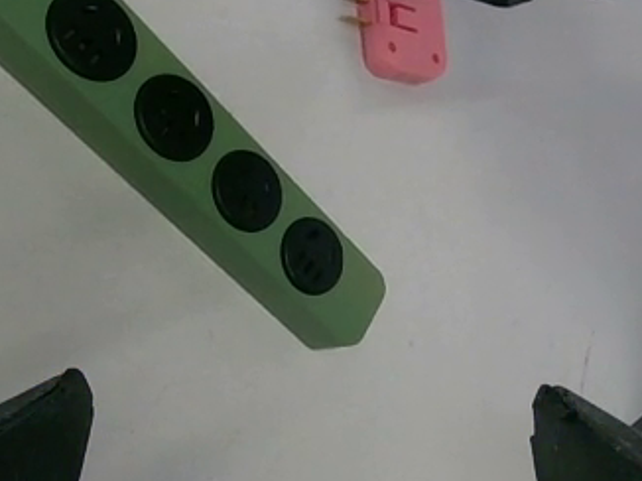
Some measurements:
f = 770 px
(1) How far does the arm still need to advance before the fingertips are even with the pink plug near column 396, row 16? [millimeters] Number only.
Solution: 325
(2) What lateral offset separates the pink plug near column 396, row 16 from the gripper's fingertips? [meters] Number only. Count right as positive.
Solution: +0.034
